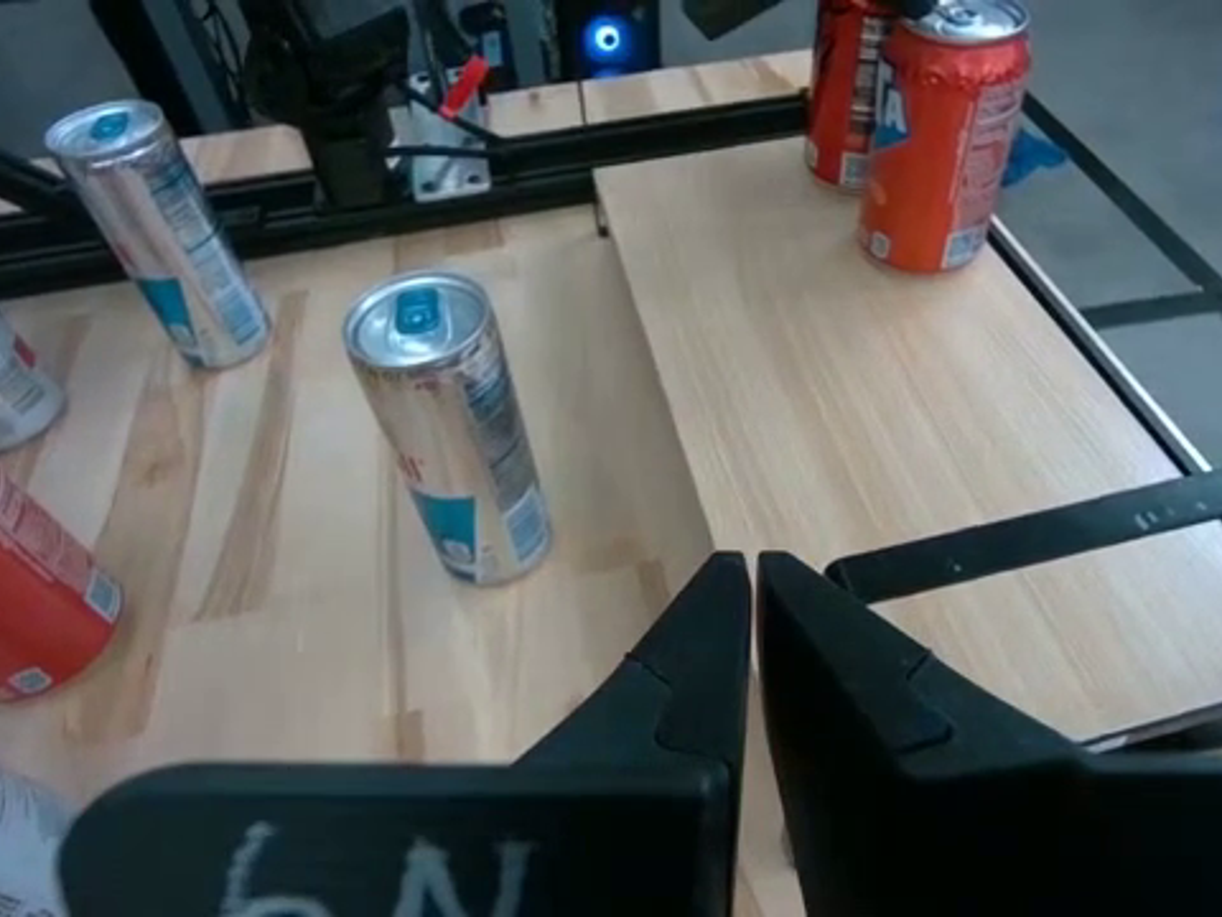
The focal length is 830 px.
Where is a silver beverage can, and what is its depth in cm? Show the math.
Position in the image: (418, 332)
Edges: (396, 447), (519, 406)
Span in pixels = sqrt((519 - 396)^2 + (447 - 406)^2) = 130 px
Actual span: about 4.7 cm
Depth = focal length * actual span / span in pixels = 830 * 4.7 / 130 = 30.0 cm
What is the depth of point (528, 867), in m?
0.036
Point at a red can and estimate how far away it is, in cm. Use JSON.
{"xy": [955, 64], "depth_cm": 35.0}
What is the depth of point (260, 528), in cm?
39.6
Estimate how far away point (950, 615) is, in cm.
30.1
